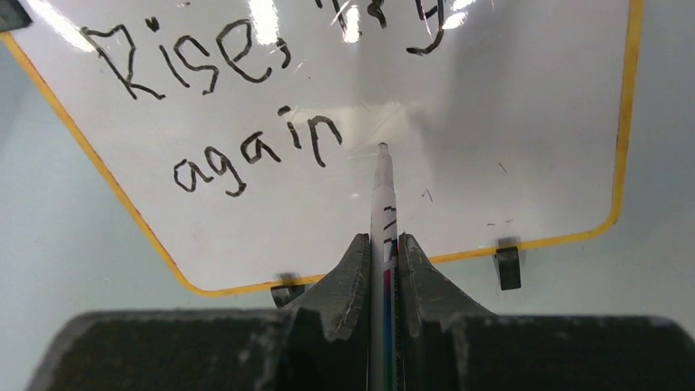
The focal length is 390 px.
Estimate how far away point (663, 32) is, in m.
0.292
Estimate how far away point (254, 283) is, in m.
0.278
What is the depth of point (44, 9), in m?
0.182
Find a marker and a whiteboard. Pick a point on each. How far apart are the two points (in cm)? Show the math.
Marker: pixel (386, 374), depth ≈ 9.5 cm
Whiteboard: pixel (230, 87), depth ≈ 20.0 cm
Difference in the image plane ≈ 12.8 cm
Depth difference = 20.0 − 9.5 = 10.5 cm
Straight-line distance = √(difference in the image plane² + depth difference²) = √(12.8² + 10.5²) = 16.6 cm
